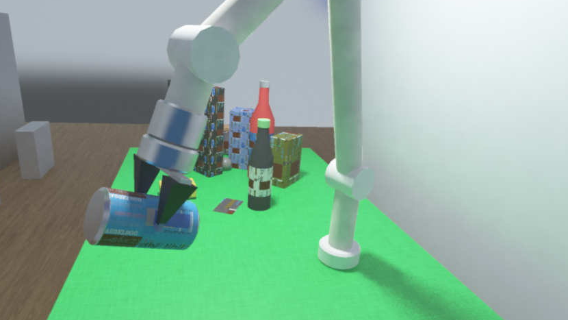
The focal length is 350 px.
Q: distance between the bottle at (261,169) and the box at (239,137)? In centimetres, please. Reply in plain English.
I'd say 31.7 centimeters.

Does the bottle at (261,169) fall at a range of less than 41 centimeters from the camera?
nope

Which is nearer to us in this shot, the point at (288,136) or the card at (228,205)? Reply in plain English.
The card at (228,205) is closer.

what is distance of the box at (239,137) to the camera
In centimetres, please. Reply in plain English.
Its depth is about 115.8 centimeters.

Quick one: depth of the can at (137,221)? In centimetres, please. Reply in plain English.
Around 40.1 centimeters.

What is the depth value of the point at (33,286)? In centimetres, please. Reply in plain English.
It's 182.7 centimeters away.

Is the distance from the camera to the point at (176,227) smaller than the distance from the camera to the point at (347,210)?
yep

